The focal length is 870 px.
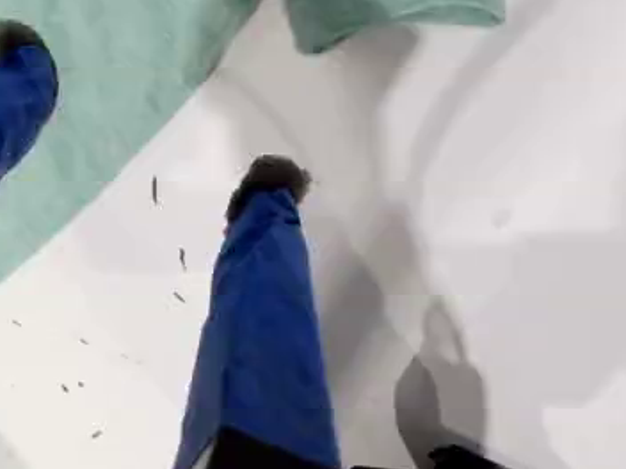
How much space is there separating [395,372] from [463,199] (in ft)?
0.241

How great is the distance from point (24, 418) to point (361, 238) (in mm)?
189

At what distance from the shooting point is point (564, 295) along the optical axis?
0.315 meters

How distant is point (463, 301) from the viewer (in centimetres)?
32.1

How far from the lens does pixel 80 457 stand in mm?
397

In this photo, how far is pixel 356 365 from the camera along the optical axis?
34.2 cm

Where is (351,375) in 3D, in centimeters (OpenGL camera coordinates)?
(1.5, -5.5, -34.4)

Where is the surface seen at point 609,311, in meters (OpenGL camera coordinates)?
(0.102, -0.027, -0.317)

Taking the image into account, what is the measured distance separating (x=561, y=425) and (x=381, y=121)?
0.427 feet

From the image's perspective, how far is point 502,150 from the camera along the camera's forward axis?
11.84 inches

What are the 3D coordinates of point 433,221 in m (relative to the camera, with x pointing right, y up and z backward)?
(0.042, 0.005, -0.315)

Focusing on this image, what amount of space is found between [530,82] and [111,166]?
0.165m

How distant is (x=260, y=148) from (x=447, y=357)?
105mm

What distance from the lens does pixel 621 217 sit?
1.007ft

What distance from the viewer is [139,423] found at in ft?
1.261

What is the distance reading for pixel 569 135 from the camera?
296 millimetres

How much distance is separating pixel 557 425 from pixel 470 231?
8.1 centimetres

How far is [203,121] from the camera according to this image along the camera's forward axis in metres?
0.336
